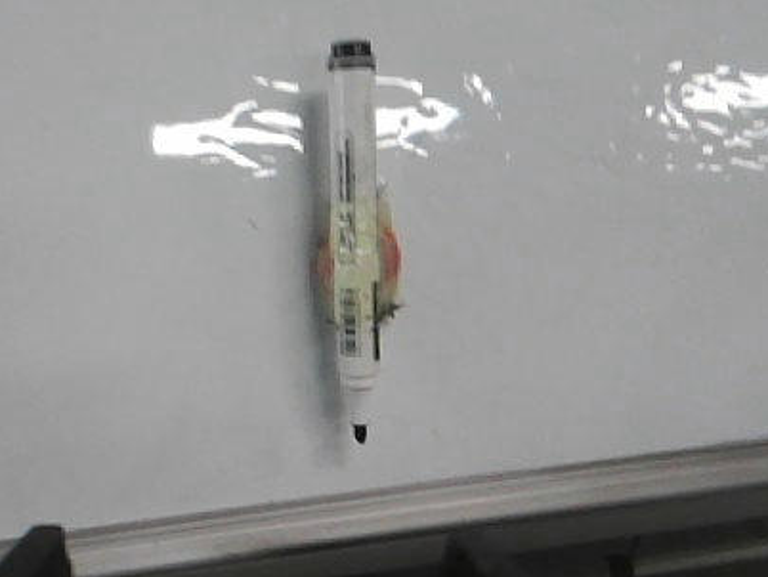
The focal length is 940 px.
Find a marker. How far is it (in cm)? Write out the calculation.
Location: (358, 264)
Endpoints: (359, 41), (359, 442)
Apparent size = 442 - 41 = 401 px
Physical size ≈ 13.6 cm
Depth = focal length * physical size / apparent size = 940 * 13.6 / 401 = 31.9 cm
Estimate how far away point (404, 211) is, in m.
0.334
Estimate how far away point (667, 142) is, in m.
0.346
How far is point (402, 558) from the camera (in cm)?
38.1
